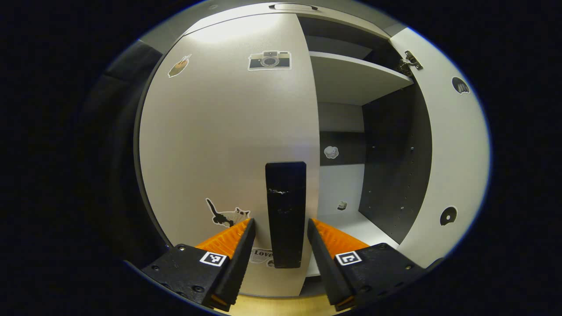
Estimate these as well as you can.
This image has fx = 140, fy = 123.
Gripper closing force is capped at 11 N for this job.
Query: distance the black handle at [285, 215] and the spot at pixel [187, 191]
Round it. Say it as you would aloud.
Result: Five inches
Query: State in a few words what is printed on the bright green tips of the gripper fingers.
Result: The fingers are orange and black, not green.
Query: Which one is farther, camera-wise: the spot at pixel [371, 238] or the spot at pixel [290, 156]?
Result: The spot at pixel [371, 238]
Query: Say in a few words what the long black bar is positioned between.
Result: The two gripper fingers
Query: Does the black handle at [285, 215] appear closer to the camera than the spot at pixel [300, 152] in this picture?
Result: Yes
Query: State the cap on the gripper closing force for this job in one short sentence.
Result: The gripper closing force is capped at 11 N.
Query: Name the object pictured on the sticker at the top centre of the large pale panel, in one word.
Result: Camera
